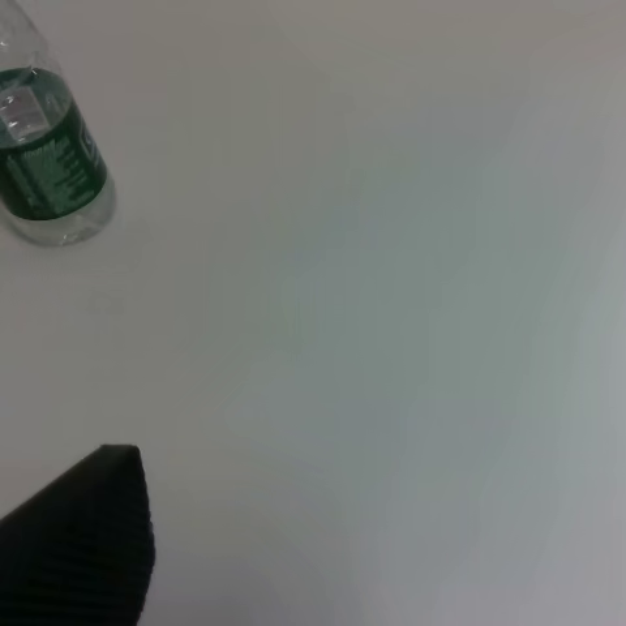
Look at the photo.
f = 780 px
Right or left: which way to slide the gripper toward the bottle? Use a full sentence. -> The bottle lies to the gripper's left.
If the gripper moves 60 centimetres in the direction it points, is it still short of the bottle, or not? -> nope
